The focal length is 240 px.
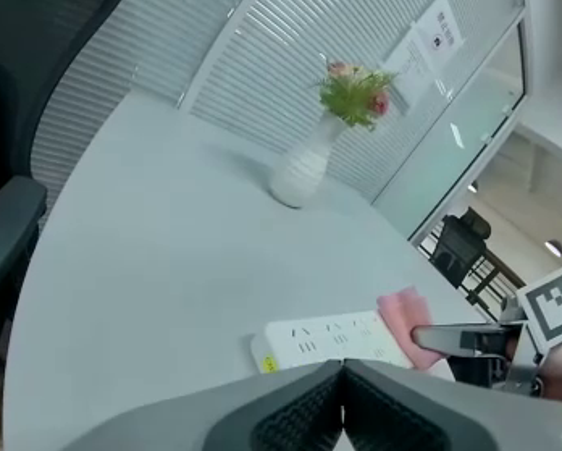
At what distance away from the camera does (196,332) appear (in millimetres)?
181

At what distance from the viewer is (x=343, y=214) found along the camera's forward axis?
2.259ft

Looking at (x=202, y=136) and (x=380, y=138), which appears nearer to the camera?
(x=202, y=136)

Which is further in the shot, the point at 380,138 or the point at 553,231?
the point at 553,231

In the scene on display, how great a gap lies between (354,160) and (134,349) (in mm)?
1141

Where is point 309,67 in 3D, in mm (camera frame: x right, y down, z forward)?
(73, -551, 773)

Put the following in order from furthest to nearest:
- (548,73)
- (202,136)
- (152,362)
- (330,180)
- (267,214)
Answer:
(548,73) > (330,180) > (202,136) > (267,214) > (152,362)

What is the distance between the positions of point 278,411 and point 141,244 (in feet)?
0.693

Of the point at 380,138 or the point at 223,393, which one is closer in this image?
the point at 223,393

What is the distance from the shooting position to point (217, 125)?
0.782 metres

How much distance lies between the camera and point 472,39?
86.2 cm

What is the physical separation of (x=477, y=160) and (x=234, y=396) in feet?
8.024

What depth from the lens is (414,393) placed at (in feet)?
0.193

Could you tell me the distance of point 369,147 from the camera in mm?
1108

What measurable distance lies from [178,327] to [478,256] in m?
2.266

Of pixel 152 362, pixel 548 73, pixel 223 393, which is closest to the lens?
pixel 223 393

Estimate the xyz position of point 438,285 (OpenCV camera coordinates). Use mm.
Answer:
(473, 185, 624)

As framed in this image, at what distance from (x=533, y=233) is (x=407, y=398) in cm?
534.9

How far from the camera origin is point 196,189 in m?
0.366

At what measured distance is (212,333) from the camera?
18.6 centimetres

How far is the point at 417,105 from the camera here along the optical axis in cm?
104.9

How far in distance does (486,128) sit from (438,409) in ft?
7.955

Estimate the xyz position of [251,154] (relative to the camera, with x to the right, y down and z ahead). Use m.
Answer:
(-0.088, -0.200, 0.698)
